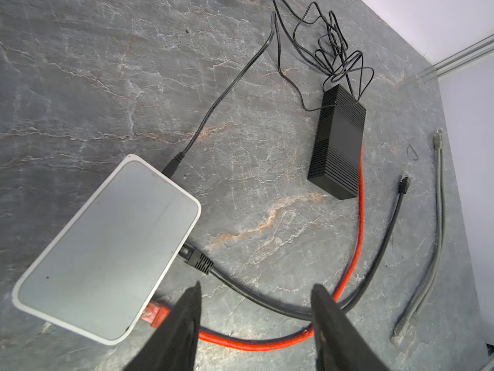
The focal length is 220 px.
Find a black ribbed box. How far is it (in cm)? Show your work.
Pixel: (337, 147)
Edges: (332, 194), (342, 86)
Span in the image = √((342 − 332)² + (194 − 86)²) = 108 px
Real span ≈ 14.5 cm
Depth = focal length × real span ÷ span in the image = 220 × 14.5 ÷ 108 = 29.5 cm
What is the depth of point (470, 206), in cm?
55.5
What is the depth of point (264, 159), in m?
0.251
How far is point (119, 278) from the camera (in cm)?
14.9
